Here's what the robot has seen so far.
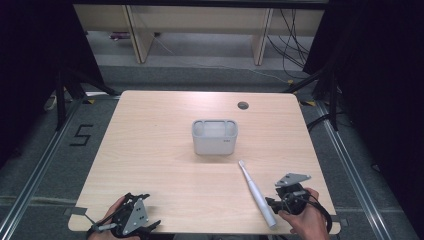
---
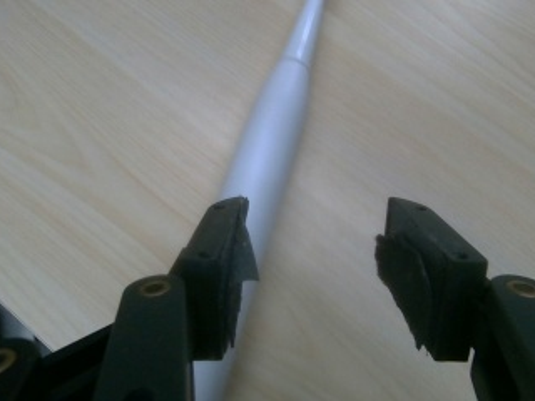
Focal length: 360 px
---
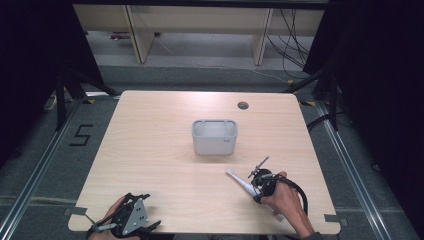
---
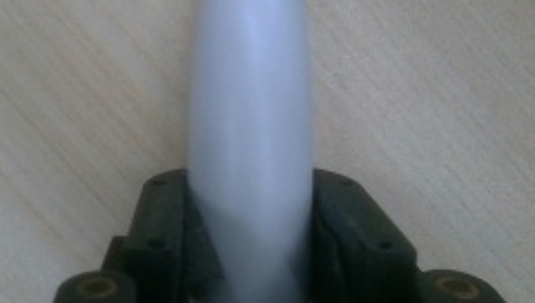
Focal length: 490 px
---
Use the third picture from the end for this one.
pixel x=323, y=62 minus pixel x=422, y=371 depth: 0.04 metres
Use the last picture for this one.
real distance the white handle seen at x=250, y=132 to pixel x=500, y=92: 0.07 metres
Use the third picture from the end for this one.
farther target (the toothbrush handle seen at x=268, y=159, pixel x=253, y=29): Pixel x=253, y=29
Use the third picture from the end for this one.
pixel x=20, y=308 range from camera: 0.16 metres
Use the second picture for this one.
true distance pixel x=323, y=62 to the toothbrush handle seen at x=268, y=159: 0.07 metres
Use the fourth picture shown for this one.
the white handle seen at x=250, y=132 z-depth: 0.08 metres
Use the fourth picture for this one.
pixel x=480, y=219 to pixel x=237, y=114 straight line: 0.07 metres
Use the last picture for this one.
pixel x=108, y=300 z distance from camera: 0.06 metres
